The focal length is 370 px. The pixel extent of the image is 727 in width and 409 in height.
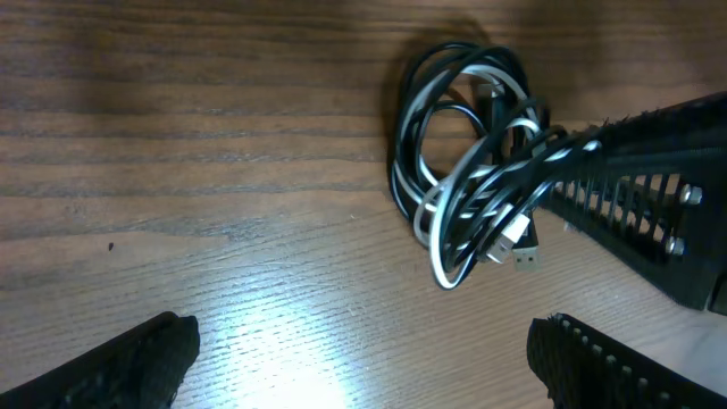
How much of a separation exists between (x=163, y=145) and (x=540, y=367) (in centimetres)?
15.8

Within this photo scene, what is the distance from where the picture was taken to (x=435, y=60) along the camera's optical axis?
192 mm

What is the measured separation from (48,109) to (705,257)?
0.244 m

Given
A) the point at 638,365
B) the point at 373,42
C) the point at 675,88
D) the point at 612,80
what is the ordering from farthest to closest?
the point at 675,88 → the point at 612,80 → the point at 373,42 → the point at 638,365

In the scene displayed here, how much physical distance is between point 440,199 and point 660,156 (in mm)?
85

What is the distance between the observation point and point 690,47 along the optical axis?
10.50 inches

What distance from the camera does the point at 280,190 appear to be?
17.4cm

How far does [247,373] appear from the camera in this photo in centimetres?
18.3

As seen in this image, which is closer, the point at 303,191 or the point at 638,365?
the point at 638,365

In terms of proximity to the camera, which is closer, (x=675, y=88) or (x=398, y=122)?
(x=398, y=122)

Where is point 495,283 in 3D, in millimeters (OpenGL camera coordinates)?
(83, -50, -234)

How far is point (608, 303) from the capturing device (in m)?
0.282

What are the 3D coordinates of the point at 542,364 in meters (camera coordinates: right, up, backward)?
(0.047, -0.043, -0.098)

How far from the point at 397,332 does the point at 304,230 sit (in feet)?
0.274

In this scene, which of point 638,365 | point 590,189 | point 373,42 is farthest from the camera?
point 373,42

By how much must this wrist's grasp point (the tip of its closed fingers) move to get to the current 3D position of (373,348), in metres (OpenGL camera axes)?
(0.005, -0.047, -0.113)

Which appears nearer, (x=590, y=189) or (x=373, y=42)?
(x=590, y=189)

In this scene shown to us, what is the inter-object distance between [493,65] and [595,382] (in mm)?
156

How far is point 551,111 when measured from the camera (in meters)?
0.227

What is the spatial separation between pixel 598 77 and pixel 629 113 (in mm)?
42

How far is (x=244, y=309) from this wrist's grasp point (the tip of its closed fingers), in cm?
10.1

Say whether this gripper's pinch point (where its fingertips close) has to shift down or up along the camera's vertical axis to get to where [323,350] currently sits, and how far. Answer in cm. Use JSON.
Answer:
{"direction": "down", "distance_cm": 4.4}

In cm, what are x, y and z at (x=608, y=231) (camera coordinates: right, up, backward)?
(10.2, -1.1, -15.4)

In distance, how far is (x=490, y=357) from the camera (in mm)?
244

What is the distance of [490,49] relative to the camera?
0.185 m

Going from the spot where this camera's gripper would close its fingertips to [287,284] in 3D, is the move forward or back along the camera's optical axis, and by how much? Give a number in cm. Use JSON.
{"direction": "forward", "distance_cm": 8.8}

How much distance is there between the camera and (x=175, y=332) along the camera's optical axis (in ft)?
0.304
